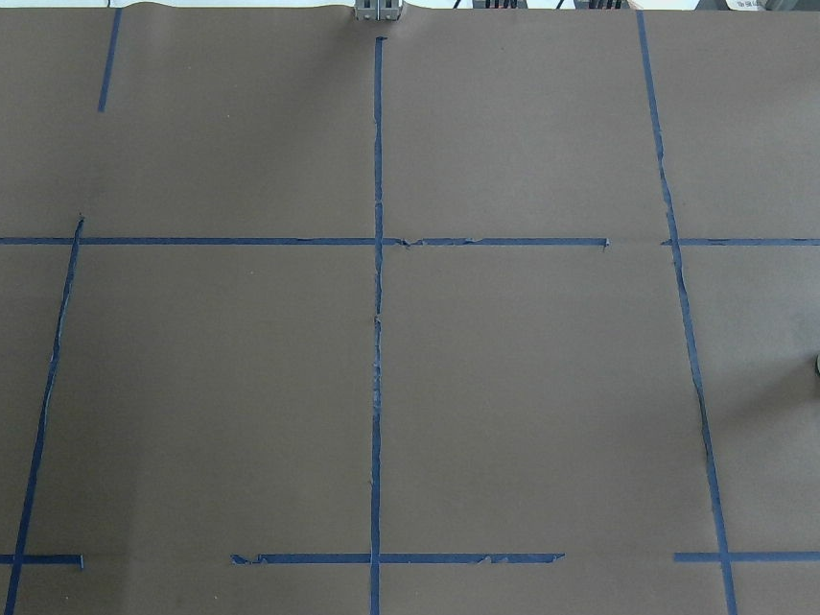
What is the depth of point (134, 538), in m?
0.76
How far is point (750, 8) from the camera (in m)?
1.05
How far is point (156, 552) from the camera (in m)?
0.76
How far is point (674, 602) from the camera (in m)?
0.74
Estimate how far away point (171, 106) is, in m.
0.97
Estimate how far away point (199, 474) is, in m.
0.79
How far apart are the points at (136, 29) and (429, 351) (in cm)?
67.1
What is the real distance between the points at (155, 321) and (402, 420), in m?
0.34
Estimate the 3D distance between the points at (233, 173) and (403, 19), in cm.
36.0
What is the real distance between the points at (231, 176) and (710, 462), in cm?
71.9
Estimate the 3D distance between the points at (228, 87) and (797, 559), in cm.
95.7
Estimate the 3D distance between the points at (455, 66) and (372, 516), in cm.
65.6
